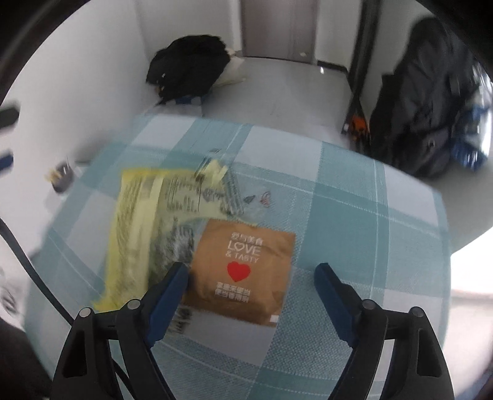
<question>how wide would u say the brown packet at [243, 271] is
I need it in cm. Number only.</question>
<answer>5.3</answer>
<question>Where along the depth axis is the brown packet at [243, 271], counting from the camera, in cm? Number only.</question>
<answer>9.4</answer>
